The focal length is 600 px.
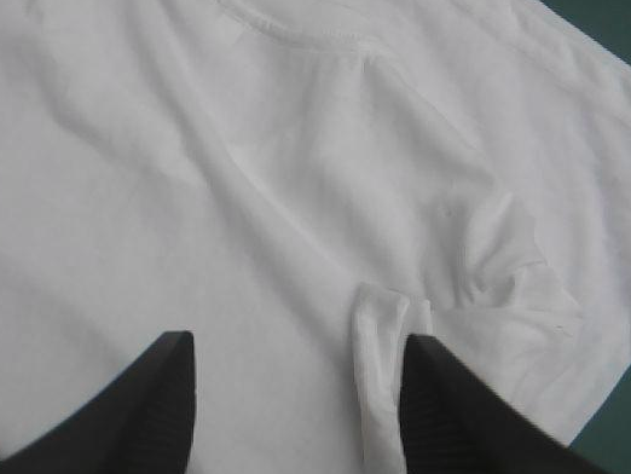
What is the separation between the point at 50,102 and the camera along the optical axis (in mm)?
307

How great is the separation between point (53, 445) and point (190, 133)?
23.8cm

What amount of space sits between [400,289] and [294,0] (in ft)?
0.52

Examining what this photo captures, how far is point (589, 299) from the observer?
10.55 inches

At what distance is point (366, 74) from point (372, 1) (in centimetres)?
4.1

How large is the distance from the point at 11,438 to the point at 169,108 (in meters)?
0.17

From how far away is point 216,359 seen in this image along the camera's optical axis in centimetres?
27.6

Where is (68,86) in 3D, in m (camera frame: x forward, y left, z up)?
(0.308, 0.130, 0.079)

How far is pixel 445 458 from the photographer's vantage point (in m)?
0.10

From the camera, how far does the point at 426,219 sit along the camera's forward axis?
0.911 feet

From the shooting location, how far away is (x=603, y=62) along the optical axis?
296 mm

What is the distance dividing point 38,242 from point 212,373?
4.29 inches

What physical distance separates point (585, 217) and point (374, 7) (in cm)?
14.5

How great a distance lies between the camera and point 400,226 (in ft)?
0.91

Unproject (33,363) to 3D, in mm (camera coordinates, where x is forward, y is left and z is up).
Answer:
(280, 133, -60)

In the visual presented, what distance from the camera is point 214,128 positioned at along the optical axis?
0.30 meters

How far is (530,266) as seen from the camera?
0.876ft

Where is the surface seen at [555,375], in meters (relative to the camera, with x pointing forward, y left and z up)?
(0.259, -0.101, -0.058)
